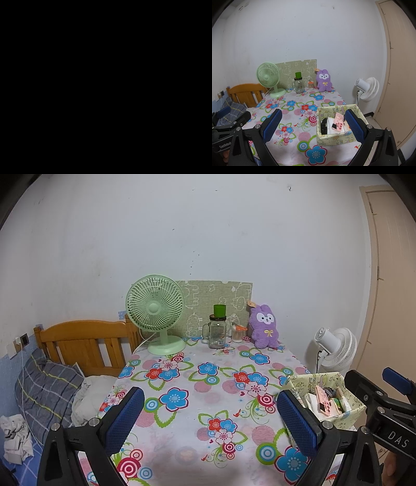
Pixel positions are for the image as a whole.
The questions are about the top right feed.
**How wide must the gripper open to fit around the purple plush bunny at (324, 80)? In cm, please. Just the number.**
12.6

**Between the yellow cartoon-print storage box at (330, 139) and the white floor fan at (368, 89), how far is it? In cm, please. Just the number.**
69.6

